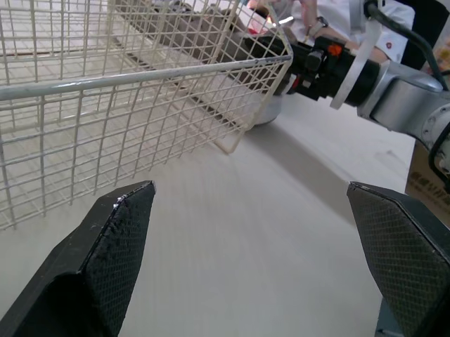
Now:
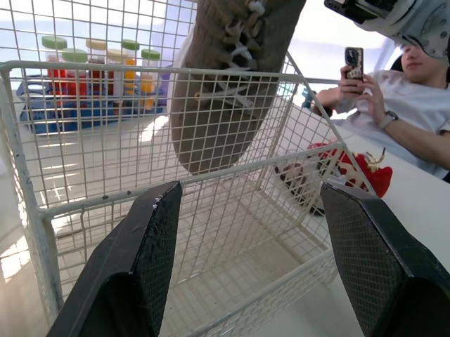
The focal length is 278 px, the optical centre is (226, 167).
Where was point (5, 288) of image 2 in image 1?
out of view
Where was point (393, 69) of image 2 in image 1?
out of view
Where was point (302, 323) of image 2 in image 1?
[192, 180]
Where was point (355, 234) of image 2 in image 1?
on the gripper
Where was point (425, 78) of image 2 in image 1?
out of view
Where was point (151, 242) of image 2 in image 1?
on the gripper
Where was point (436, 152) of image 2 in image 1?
hidden
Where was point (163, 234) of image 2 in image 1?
on the gripper
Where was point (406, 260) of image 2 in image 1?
on the gripper
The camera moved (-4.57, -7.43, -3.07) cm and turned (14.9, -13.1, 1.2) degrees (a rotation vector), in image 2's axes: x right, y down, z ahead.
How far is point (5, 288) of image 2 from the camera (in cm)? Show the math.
In image 1: out of view, so can't triangulate
Depth ≈ 22.1 cm
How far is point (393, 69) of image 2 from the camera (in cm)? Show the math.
In image 1: out of view, so can't triangulate
Depth ≈ 112.1 cm
